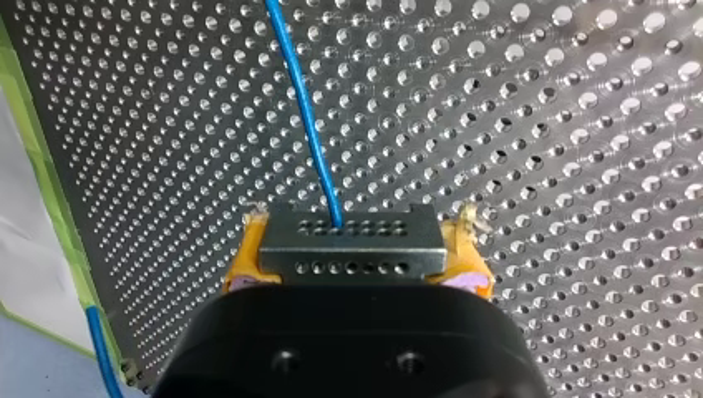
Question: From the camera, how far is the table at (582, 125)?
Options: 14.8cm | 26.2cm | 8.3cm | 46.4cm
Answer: 26.2cm

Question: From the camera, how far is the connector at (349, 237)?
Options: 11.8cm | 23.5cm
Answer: 11.8cm

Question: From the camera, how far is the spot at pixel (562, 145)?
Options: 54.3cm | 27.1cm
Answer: 27.1cm

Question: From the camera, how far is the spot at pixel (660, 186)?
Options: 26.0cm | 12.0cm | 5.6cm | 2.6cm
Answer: 26.0cm

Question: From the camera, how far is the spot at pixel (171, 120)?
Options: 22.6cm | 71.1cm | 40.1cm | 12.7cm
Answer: 40.1cm

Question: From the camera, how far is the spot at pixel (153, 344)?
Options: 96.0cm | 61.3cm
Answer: 61.3cm

